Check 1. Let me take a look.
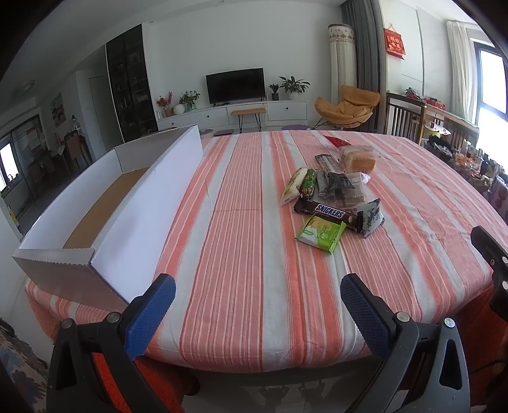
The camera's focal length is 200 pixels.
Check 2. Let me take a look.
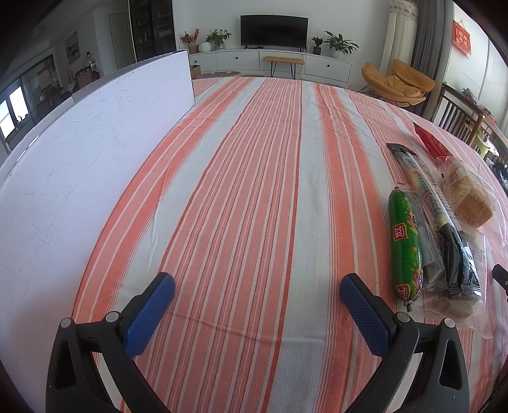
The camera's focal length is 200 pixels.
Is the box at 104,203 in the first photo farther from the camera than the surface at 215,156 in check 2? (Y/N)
Y

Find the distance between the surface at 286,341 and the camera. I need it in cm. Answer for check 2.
roughly 9.3 centimeters

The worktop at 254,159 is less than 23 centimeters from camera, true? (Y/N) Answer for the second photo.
Y

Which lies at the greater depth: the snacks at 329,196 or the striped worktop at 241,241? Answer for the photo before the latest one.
the snacks

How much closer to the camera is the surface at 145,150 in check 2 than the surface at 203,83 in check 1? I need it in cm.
225.9 centimeters

